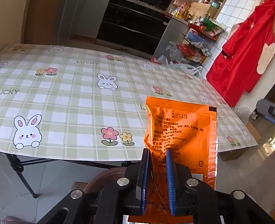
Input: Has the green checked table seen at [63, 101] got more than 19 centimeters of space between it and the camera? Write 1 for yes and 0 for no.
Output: 1
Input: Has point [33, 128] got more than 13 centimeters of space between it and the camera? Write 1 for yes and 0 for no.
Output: 1
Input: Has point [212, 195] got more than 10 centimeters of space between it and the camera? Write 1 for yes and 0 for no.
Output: 0
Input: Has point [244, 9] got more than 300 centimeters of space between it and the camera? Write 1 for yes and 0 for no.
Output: 0
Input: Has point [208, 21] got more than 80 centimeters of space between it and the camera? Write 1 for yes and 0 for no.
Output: 1
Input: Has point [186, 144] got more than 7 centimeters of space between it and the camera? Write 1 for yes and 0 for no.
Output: 1
